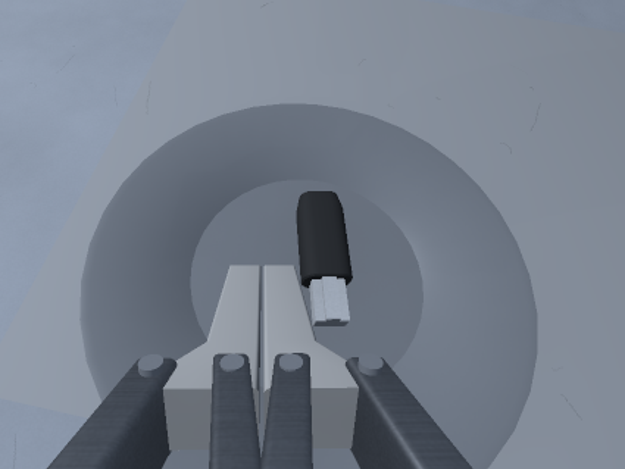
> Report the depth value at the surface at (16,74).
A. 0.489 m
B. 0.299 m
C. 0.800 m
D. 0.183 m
D
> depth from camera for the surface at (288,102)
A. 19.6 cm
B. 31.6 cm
A
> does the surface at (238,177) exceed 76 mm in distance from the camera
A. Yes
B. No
A
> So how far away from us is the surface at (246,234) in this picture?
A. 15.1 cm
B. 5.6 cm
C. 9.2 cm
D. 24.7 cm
A
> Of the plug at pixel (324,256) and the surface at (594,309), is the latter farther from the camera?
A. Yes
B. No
A
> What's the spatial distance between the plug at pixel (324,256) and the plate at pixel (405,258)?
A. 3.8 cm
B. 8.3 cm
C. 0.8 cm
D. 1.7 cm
A
